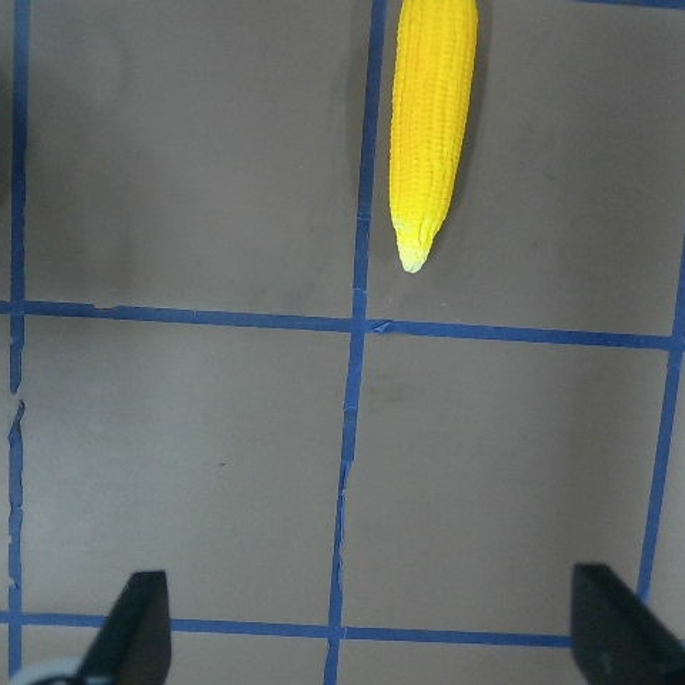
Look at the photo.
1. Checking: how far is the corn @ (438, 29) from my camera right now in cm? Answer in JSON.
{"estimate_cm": 41.4}
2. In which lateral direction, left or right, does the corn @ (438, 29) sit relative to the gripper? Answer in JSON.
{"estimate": "right"}
